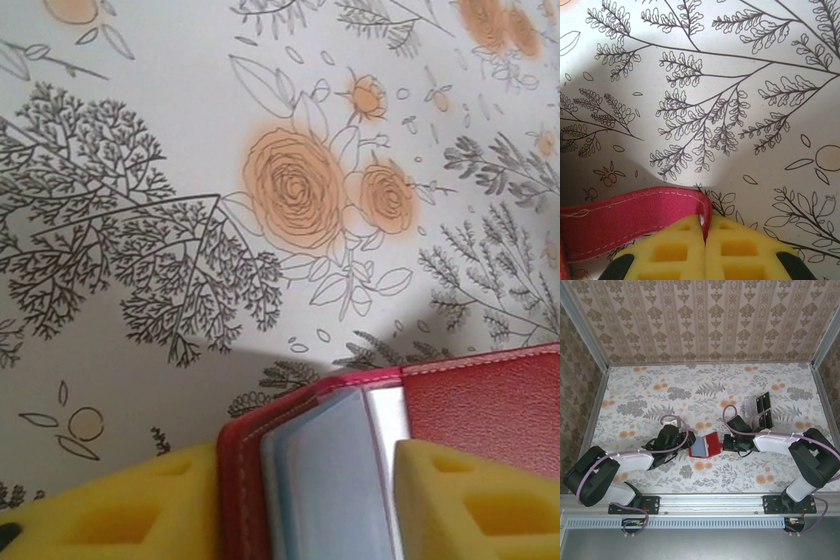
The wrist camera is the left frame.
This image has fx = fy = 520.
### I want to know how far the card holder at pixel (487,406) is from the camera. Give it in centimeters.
14.2

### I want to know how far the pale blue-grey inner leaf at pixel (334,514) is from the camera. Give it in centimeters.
10.0

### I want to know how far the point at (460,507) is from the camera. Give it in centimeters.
6.6

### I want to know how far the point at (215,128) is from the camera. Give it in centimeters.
14.9

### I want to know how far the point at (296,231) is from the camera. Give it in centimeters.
16.0

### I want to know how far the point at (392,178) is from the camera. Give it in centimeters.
19.2

